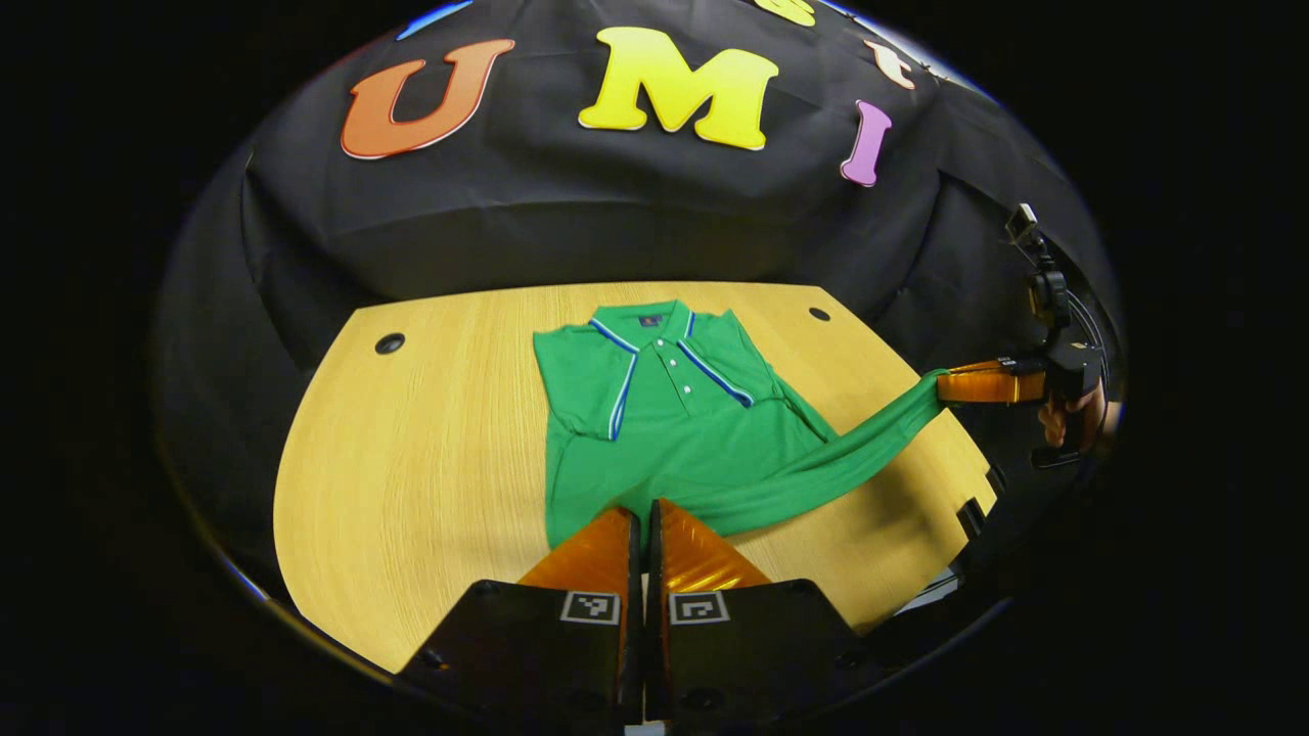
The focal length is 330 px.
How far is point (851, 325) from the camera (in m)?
0.631
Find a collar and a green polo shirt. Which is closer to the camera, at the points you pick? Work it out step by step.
Collar: at (611, 318), depth: about 50.6 cm
Green polo shirt: at (683, 425), depth: about 35.7 cm
Depths: 35.7 < 50.6
Closer to the camera: green polo shirt
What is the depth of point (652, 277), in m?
0.648
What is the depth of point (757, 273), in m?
0.699
